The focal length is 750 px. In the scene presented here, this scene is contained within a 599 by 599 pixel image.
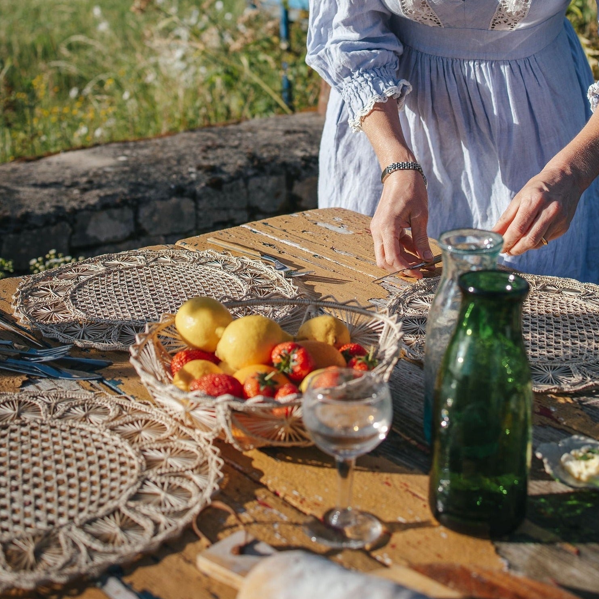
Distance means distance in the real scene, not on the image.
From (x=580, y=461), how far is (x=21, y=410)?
0.80 metres

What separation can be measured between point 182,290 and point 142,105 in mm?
3462

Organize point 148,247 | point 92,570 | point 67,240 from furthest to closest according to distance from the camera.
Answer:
point 67,240, point 148,247, point 92,570

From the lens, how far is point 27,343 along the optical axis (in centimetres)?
136

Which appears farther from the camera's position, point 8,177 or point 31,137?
point 31,137

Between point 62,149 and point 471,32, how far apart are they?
2.36 metres

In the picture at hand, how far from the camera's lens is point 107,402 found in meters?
1.14

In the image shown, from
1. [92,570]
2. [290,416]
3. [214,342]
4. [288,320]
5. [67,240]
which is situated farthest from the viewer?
[67,240]

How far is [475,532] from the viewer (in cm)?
88

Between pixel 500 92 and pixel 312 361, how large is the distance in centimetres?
115

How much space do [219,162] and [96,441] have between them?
2.43 meters

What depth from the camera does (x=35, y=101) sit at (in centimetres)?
514

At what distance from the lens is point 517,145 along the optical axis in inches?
77.4

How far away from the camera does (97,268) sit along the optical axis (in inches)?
65.9

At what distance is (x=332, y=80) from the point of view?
1896 millimetres

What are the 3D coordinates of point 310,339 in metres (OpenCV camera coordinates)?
(0.02, 0.06, 1.18)

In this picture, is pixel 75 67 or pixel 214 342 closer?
pixel 214 342

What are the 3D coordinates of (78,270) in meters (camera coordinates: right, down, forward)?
(-0.49, -0.06, 1.66)

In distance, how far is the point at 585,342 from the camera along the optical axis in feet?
4.40

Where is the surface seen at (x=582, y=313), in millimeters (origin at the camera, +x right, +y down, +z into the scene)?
(550, 28, 1453)

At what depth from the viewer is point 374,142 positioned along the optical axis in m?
1.75

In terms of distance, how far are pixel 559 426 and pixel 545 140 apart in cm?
107

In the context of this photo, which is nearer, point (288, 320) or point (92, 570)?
point (92, 570)
